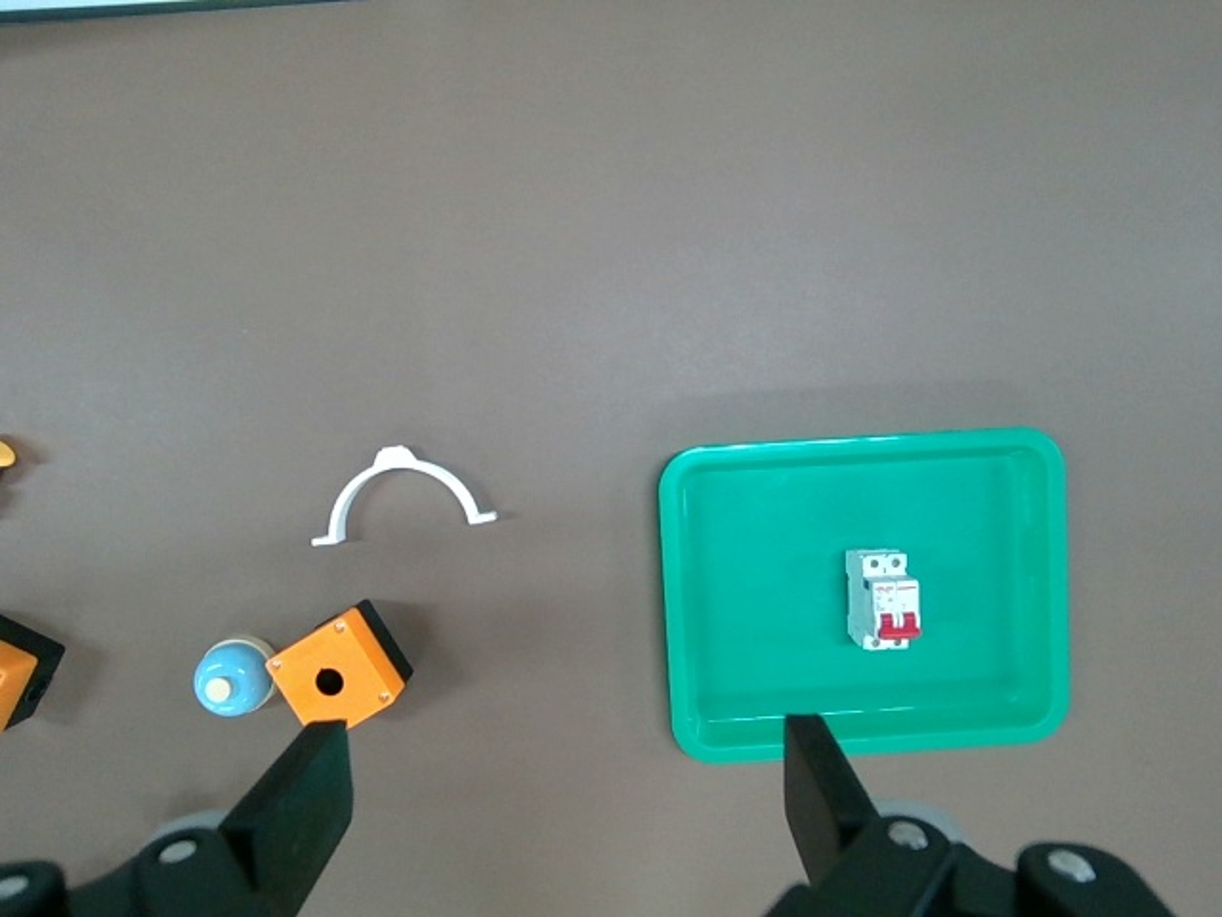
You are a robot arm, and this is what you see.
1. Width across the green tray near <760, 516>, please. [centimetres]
32.9 centimeters
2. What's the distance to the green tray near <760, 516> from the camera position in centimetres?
62.4 centimeters
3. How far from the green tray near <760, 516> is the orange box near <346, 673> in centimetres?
35.3 centimeters
